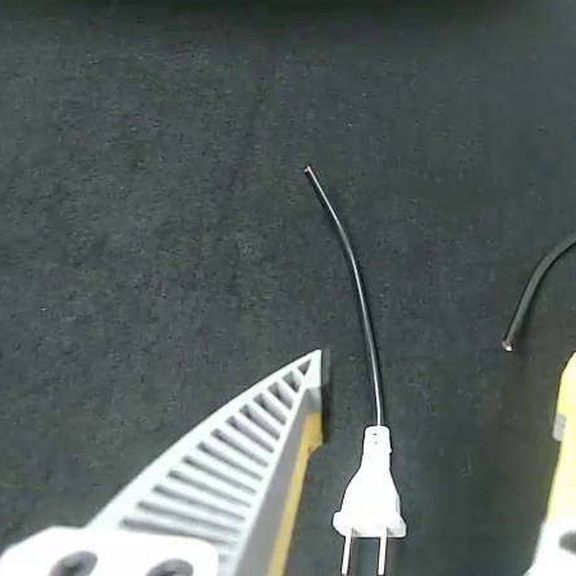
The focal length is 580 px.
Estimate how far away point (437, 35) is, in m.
0.343
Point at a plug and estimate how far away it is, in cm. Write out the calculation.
Pixel: (370, 504)
Opposite edges: (342, 506), (398, 496)
Apparent span = √((398 - 342)² + (506 - 496)²) = 57 px
Actual span ≈ 2.0 cm
Depth = focal length × actual span / apparent span = 580 × 2.0 / 57 = 20.4 cm
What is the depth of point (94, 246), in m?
0.258
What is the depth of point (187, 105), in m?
0.303
